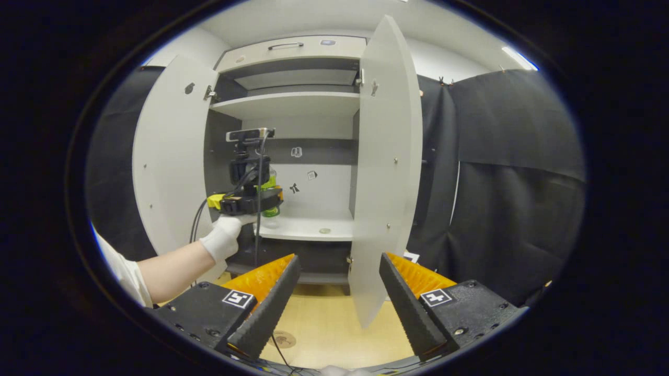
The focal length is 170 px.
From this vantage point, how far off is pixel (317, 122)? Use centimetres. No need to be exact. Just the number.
26

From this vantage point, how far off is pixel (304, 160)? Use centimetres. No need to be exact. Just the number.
27

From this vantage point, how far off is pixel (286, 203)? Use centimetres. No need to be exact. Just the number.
29

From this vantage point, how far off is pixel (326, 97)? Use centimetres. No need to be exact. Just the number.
17

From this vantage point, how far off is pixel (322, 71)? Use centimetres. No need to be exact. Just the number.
19

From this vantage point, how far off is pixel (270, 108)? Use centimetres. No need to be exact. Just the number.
20

